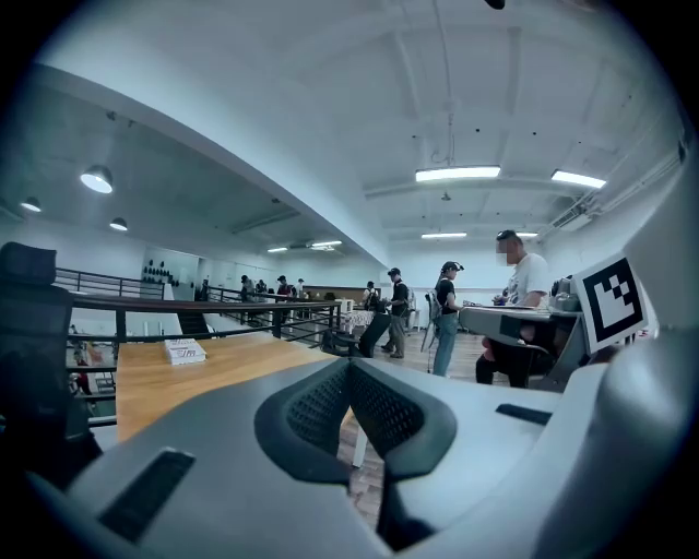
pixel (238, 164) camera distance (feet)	4.0
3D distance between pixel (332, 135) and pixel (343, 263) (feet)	15.8
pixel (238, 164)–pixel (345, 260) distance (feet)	18.7
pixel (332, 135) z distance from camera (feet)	8.1
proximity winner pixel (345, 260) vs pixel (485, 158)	pixel (485, 158)
